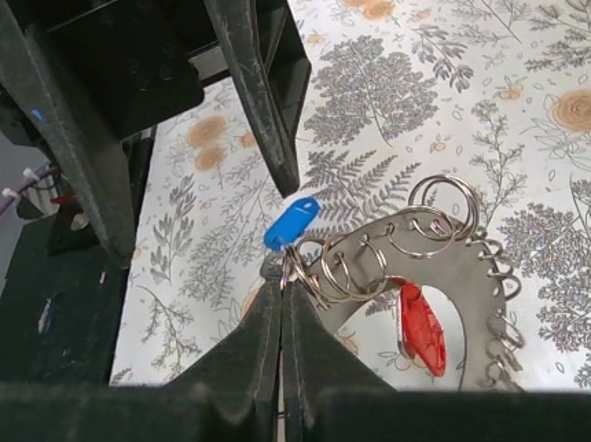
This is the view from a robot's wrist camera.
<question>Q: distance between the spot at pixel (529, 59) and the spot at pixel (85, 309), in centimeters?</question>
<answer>37.6 cm</answer>
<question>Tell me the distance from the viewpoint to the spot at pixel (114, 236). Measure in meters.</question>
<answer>0.156 m</answer>
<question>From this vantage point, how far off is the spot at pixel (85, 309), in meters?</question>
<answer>0.397 m</answer>
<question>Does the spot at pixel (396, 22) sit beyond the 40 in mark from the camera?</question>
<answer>no</answer>
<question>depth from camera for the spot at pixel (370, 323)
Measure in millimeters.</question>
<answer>304 mm</answer>
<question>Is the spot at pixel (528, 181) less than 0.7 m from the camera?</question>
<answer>yes</answer>
